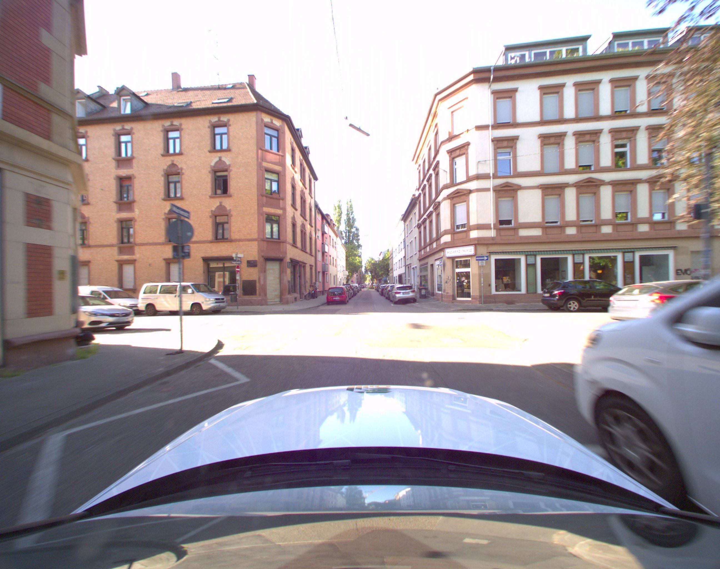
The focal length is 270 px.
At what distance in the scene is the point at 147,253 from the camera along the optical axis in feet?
66.7

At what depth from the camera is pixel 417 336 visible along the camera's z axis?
300 inches

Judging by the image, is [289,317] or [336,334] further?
[289,317]

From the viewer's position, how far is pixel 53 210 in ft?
17.5

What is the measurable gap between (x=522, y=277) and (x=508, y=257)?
4.89ft

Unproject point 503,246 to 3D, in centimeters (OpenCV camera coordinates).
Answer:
(902, -234, 1753)

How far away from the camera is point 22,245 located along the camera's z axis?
4.89m

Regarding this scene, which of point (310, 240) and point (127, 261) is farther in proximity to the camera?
point (310, 240)

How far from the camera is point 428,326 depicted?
9.43 m

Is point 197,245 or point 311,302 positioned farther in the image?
point 311,302

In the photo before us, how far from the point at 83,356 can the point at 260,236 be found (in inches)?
573

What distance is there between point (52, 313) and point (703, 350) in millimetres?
8931

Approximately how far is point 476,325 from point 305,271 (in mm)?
20601

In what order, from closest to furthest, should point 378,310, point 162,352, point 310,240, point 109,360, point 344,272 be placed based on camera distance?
point 109,360, point 162,352, point 378,310, point 310,240, point 344,272

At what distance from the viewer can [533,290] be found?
17.5m

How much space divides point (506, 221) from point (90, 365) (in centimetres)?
2386

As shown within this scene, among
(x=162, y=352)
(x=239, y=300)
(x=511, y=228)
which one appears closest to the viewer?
(x=162, y=352)

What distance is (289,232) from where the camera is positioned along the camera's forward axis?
21.8 metres

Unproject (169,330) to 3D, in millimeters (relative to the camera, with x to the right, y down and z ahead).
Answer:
(-7773, 1854, 10700)

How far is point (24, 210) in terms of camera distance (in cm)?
489

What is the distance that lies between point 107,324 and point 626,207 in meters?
27.6

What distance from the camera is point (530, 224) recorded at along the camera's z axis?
17359 millimetres

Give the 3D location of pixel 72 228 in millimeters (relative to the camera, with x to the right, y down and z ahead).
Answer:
(-6244, -1143, 5748)
